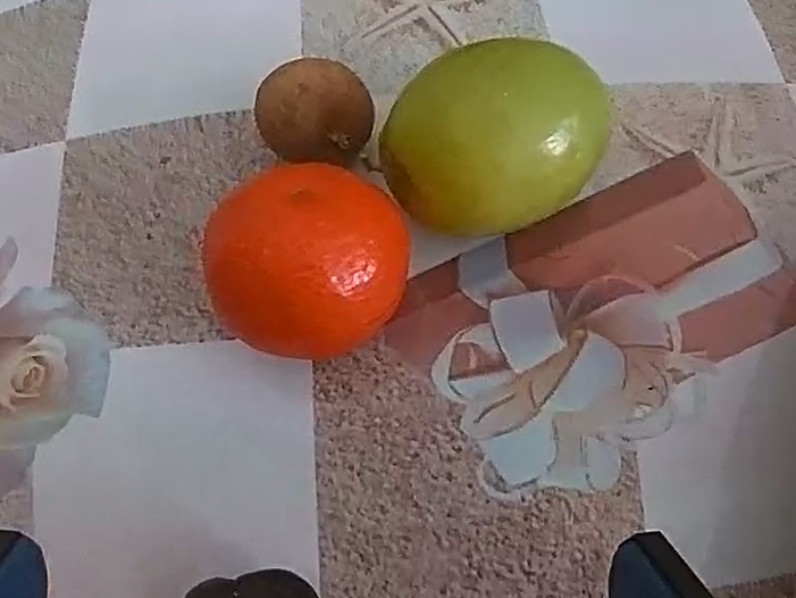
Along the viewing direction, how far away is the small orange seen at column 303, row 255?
12.1 cm
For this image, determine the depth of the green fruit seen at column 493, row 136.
12.1 cm
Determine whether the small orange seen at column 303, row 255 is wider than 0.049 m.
no
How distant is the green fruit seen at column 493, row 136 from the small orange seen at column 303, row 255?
4.1 cm
